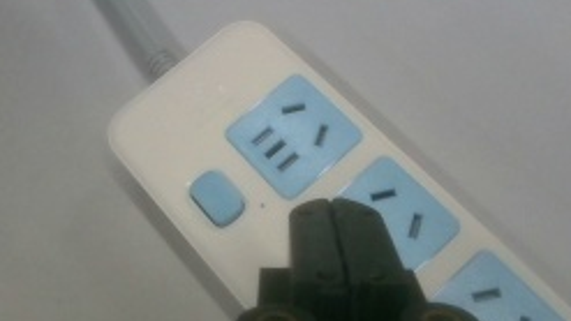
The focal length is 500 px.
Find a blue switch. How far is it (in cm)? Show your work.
Pixel: (216, 199)
Opposite edges: (198, 178), (237, 218)
Size in pixels = sqrt((237 - 198)^2 + (218 - 178)^2) = 56 px
True size: about 1.9 cm
Distance = focal length * true size / size in pixels = 500 * 1.9 / 56 = 17.0 cm
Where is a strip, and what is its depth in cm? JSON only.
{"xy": [172, 118], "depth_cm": 17.3}
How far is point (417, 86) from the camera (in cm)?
20.1
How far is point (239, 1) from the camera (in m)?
0.221
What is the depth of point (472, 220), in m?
0.153
